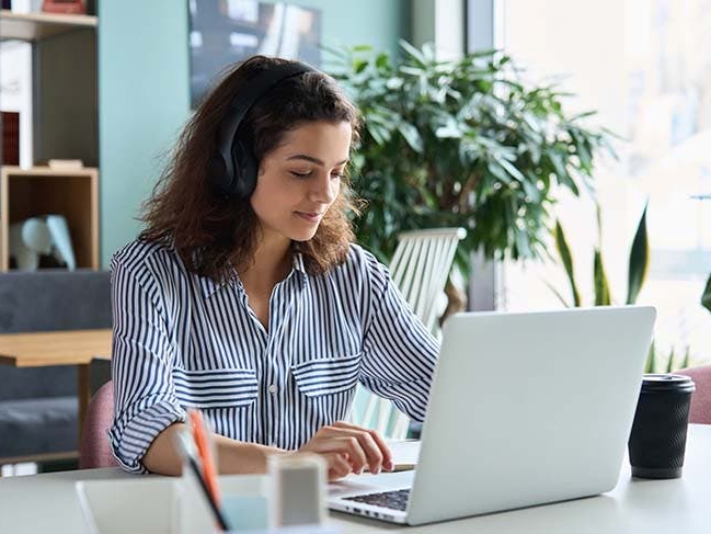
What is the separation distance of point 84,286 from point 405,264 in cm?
128

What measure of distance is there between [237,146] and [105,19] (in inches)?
120

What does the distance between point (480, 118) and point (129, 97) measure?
1.36m

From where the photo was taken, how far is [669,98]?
5.18 m

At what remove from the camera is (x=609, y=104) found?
17.6 feet

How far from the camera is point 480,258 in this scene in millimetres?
5241

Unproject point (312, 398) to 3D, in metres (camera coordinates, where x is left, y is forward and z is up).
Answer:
(0.06, 1.82, -0.20)

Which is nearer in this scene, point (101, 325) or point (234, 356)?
point (234, 356)

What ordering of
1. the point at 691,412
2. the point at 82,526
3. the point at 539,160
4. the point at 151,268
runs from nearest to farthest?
the point at 82,526 → the point at 151,268 → the point at 691,412 → the point at 539,160

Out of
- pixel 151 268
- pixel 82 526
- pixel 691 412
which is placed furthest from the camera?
pixel 691 412

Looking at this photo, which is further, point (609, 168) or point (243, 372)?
point (609, 168)

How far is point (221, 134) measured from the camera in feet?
5.78

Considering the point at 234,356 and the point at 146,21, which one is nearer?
the point at 234,356

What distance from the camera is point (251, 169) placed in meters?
1.77

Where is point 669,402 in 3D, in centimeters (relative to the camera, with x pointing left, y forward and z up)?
(-39, 148, -17)

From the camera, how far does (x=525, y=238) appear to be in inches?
174

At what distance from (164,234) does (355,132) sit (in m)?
0.40

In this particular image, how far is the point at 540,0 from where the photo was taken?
540 centimetres

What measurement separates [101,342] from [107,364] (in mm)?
469

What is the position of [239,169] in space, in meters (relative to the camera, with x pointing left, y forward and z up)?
(0.17, 1.77, 0.14)

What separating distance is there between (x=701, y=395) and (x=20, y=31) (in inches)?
128

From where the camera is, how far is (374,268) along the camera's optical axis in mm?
1946

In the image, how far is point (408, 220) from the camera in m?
4.36
